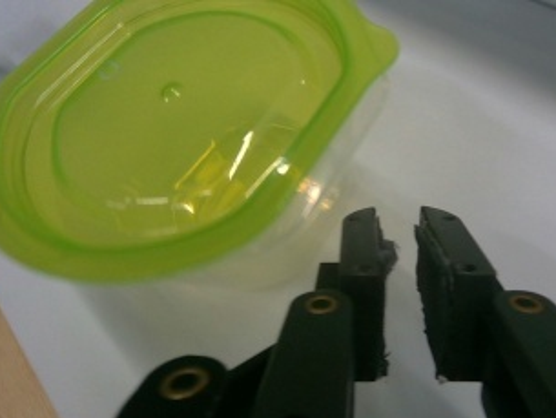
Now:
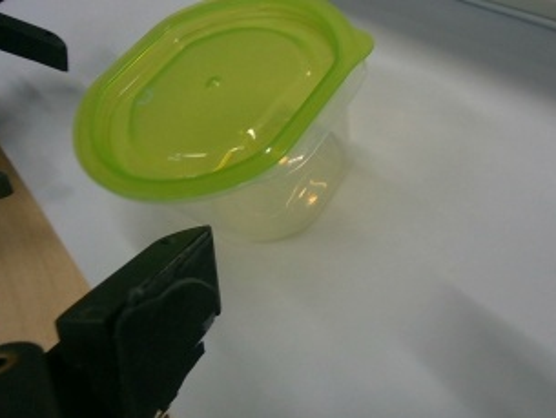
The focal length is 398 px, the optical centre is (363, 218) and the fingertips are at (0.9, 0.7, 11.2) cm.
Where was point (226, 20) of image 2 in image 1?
[188, 1]
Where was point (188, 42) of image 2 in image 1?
[136, 29]
